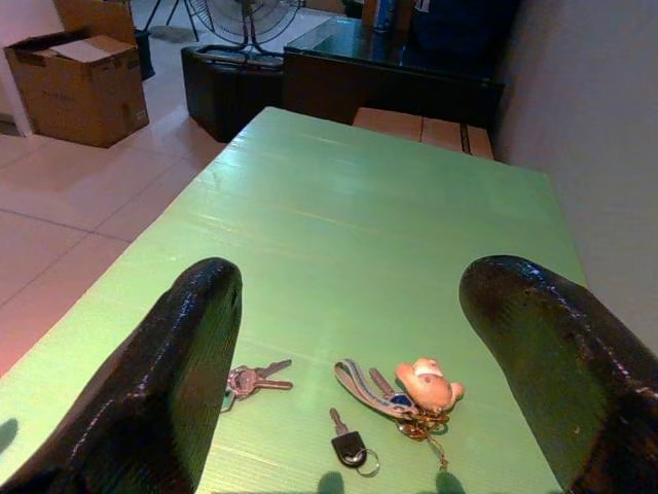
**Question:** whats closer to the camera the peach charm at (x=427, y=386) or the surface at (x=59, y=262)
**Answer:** the peach charm at (x=427, y=386)

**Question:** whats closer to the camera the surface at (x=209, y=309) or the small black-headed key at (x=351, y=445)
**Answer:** the surface at (x=209, y=309)

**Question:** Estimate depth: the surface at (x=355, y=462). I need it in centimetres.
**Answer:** roughly 25.6 centimetres

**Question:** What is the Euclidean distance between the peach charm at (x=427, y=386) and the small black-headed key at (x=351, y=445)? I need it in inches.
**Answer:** roughly 2.5 inches

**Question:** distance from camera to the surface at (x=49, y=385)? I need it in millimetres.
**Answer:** roughly 276 millimetres

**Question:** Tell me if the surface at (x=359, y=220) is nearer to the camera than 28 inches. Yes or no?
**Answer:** yes

